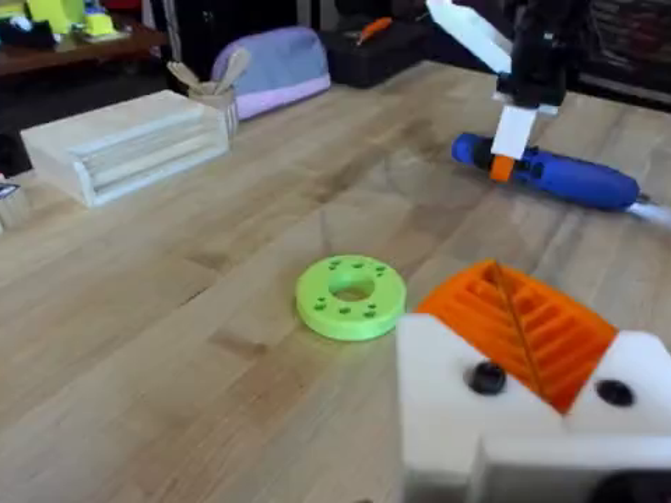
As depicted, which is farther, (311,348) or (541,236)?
(541,236)

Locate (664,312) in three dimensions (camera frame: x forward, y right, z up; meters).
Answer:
(0.409, 0.276, -0.051)

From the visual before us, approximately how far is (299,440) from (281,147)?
42.5 cm

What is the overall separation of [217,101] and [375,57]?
30.8 centimetres

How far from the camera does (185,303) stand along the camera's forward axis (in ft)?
1.38

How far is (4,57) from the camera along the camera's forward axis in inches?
52.34

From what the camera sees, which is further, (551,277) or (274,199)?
(274,199)

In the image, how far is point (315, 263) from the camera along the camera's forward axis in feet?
1.42

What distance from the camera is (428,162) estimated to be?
63.0 centimetres

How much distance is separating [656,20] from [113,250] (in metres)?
1.65

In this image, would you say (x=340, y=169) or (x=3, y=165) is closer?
(x=340, y=169)

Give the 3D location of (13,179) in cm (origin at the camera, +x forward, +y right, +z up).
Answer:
(58.6, -35.3, 7.9)

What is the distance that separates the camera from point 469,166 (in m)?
0.62

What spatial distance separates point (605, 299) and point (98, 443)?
397mm

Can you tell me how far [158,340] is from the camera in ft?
1.28

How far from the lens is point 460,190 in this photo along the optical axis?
572mm

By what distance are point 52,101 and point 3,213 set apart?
2.50m

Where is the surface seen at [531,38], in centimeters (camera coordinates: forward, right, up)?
(46.4, 18.3, 19.8)

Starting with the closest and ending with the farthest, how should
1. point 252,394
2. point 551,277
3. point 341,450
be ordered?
1. point 341,450
2. point 252,394
3. point 551,277

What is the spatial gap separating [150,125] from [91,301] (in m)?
0.24

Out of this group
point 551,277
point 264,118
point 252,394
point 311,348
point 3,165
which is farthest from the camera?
point 3,165

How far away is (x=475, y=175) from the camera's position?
1.980 feet

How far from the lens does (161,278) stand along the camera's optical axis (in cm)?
44.8
